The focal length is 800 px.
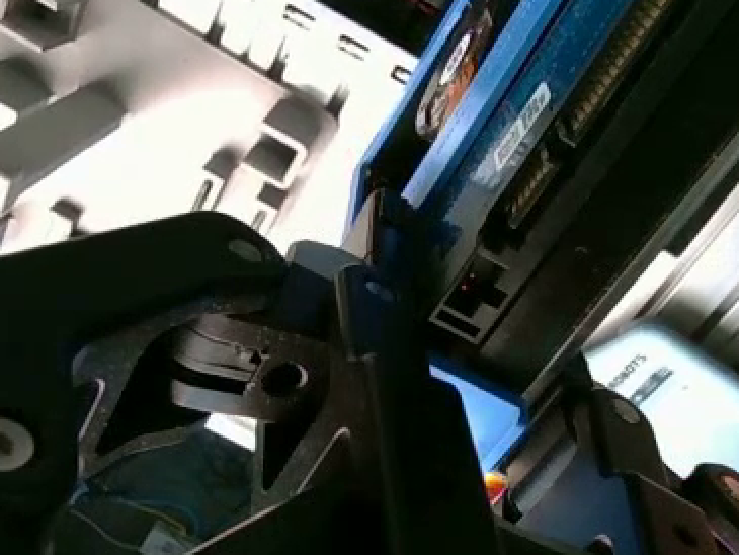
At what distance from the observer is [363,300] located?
0.357ft

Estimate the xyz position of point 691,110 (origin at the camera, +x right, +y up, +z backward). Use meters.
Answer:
(0.047, 0.024, -0.115)

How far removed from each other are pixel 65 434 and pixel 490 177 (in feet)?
0.266

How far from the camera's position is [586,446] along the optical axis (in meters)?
0.117

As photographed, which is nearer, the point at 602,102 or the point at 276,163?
the point at 602,102

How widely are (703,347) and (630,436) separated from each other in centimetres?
44.5

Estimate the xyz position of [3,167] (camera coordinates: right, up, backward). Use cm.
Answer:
(-16.9, 5.0, -38.1)

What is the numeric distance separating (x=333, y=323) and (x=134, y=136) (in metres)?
0.430

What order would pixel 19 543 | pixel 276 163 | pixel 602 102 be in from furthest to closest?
pixel 276 163, pixel 602 102, pixel 19 543

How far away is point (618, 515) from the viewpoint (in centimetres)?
9.8

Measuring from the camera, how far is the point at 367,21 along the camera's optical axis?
308mm

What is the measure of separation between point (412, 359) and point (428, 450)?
0.054ft

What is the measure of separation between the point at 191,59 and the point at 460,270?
15.34 inches

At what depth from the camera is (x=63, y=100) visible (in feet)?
1.561

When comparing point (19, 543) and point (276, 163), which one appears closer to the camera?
point (19, 543)

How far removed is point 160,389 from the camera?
11.2 centimetres

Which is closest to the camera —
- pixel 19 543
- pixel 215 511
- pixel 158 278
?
pixel 19 543

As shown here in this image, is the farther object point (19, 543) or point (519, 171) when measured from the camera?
point (519, 171)

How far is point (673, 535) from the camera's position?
0.092 metres

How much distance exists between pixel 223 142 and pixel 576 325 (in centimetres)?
39.7

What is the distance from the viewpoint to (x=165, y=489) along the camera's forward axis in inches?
68.54

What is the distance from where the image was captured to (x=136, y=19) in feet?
1.561

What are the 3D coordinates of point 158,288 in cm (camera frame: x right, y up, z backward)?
(-2.4, -0.1, -9.5)
